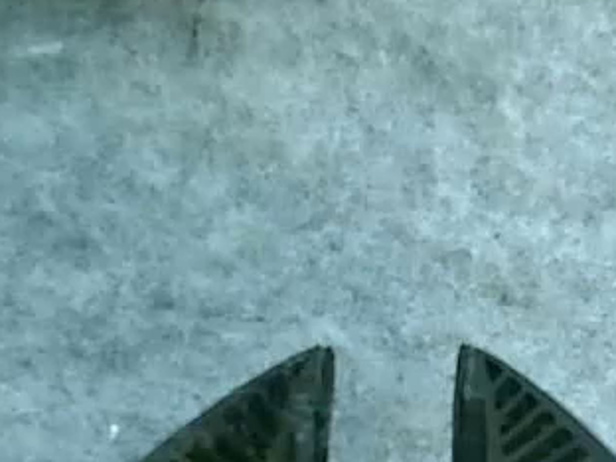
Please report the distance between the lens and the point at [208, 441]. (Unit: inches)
Approximately 4.0 inches.
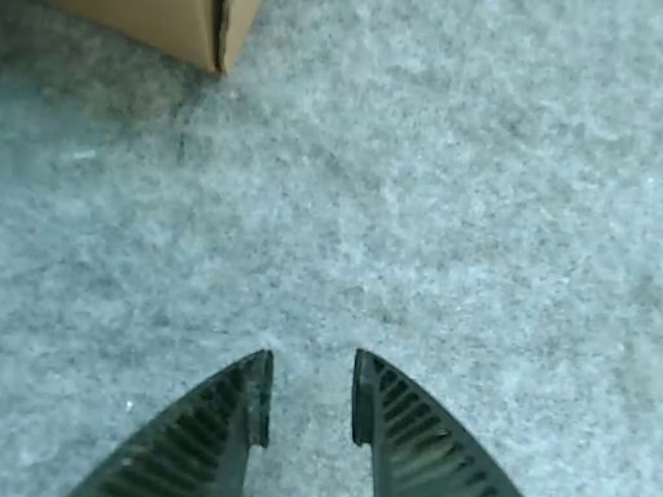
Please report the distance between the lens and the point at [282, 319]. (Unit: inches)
Approximately 5.3 inches.
